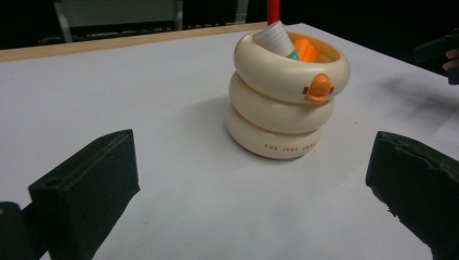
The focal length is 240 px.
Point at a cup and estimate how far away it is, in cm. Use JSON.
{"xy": [280, 108], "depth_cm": 19.2}
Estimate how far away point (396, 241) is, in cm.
18.2
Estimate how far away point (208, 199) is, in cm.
18.9
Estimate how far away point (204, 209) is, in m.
0.18
